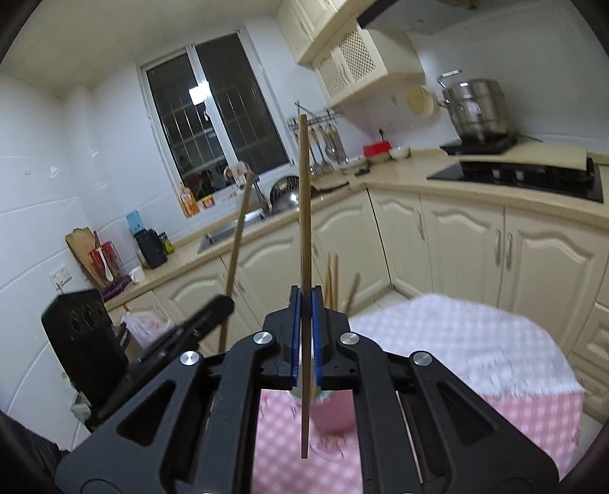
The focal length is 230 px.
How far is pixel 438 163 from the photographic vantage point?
1.06 metres

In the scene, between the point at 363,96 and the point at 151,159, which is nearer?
the point at 151,159

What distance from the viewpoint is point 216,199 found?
1619 mm

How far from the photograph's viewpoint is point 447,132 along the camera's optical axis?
45.34 inches

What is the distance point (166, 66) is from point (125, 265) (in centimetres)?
156.0

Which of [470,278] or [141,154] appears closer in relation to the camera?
[470,278]

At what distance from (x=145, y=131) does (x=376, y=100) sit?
173.8 cm

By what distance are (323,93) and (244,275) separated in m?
1.48

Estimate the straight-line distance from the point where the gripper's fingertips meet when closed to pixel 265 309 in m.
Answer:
1.18

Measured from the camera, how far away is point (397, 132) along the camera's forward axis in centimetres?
155.0

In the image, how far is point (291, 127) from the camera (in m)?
1.62

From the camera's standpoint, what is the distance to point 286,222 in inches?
45.97

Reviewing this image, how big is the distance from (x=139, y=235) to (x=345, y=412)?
4.725ft

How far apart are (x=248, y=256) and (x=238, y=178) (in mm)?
625

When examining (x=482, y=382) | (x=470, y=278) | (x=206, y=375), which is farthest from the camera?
(x=470, y=278)

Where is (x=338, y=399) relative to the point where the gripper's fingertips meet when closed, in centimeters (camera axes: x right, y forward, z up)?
(3.5, 9.2, -15.5)

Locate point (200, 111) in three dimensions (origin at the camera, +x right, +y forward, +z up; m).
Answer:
(-0.802, 1.464, 0.926)

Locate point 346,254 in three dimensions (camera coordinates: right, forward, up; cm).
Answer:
(22.9, 132.3, -11.5)

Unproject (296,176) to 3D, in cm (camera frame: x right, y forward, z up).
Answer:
(-6.7, 149.2, 37.3)

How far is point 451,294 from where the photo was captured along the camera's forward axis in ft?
3.06

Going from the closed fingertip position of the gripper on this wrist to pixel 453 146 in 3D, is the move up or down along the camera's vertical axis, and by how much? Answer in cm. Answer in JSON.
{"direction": "up", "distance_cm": 38.7}

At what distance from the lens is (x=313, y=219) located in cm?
121.2

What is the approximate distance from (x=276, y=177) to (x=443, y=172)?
119.3 centimetres

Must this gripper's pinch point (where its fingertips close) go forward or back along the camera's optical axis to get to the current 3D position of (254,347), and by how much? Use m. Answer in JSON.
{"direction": "back", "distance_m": 0.060}

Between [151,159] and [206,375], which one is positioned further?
[151,159]

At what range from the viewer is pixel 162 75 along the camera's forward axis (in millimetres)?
1279

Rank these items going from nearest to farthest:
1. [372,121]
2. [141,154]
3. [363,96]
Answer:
[141,154], [363,96], [372,121]
